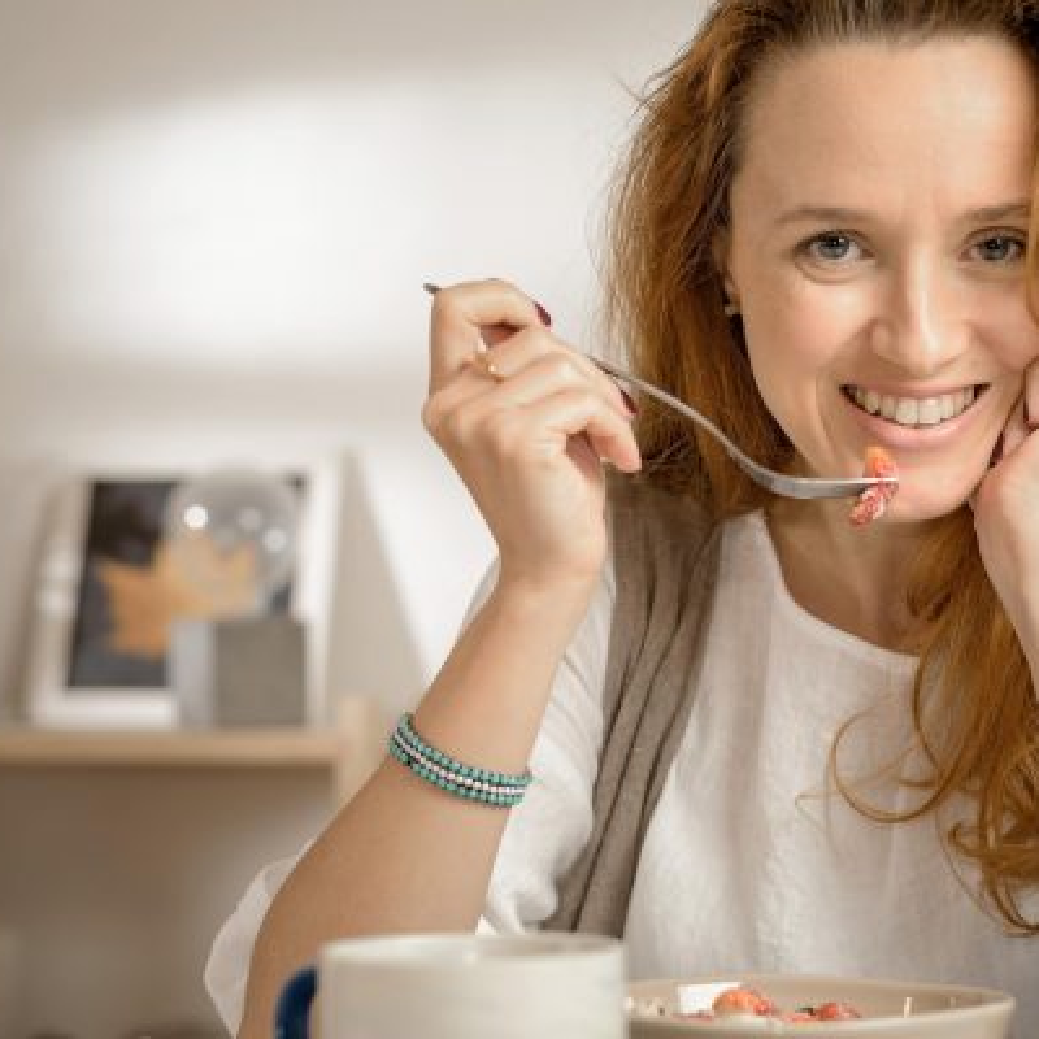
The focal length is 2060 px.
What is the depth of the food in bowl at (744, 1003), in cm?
85.4
